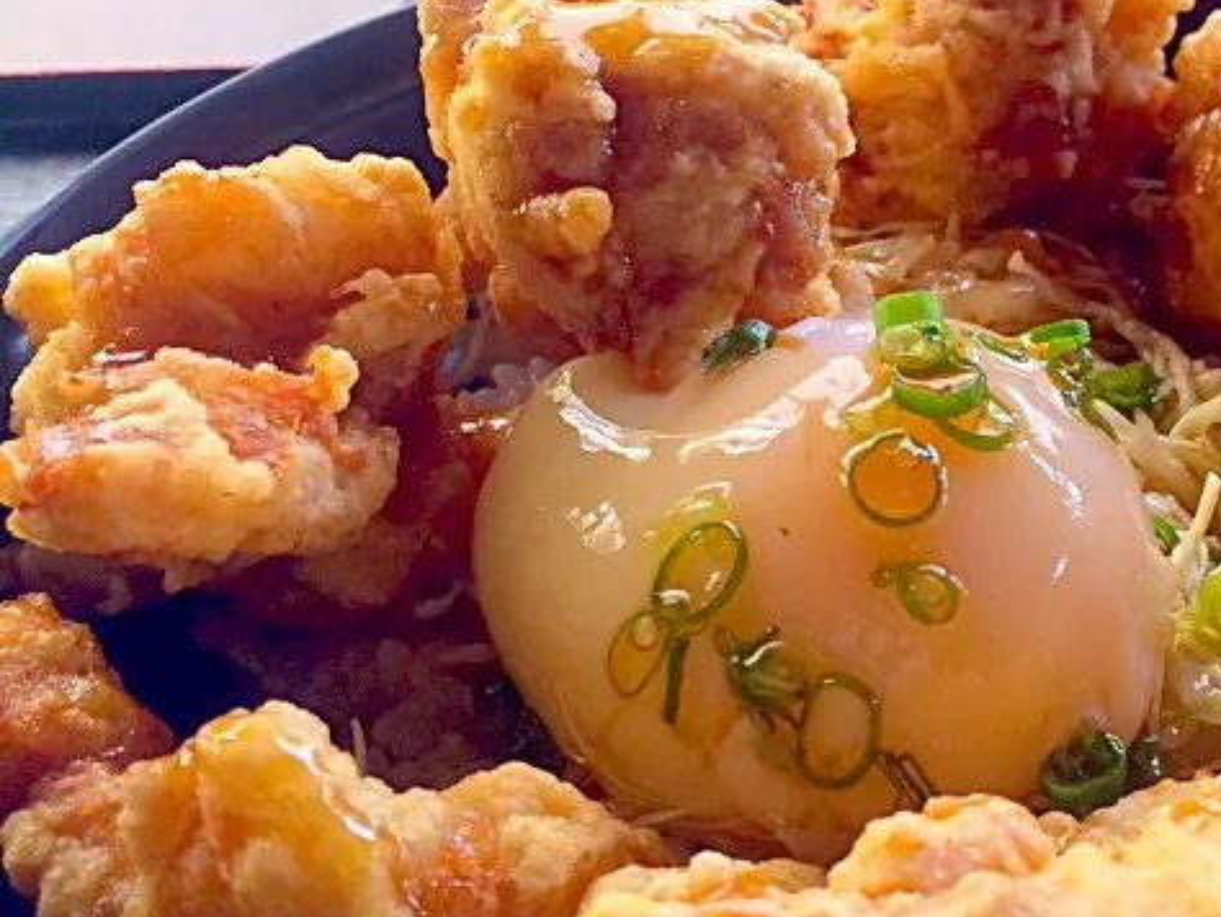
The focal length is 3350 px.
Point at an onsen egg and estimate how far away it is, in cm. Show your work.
Pixel: (812, 596)
Edge pixels: (477, 565), (1168, 611)
Apparent span = √((1168 − 477)² + (611 − 565)²) = 693 px
Actual span ≈ 5.6 cm
Distance from the camera = focal length × actual span / apparent span = 3350 × 5.6 / 693 = 27.1 cm
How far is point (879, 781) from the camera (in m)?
0.267
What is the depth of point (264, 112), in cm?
31.9
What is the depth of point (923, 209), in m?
0.319
